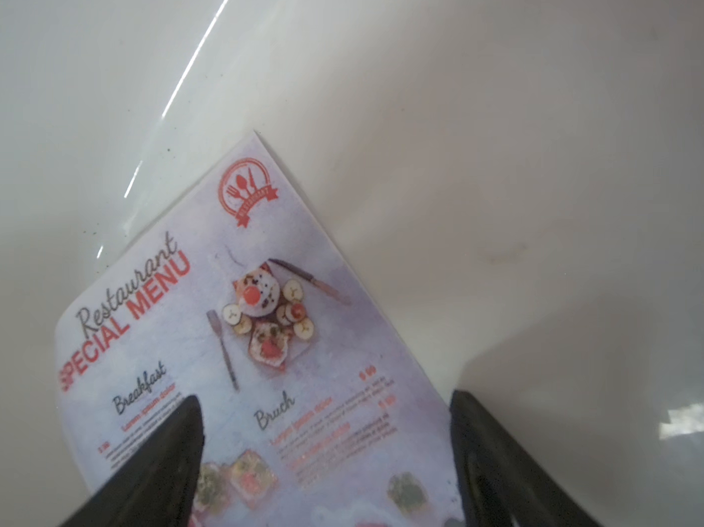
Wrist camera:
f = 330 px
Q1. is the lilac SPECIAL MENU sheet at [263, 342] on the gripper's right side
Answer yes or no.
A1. no

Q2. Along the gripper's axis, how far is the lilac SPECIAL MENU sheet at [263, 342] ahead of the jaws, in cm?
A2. Around 2.1 cm forward.

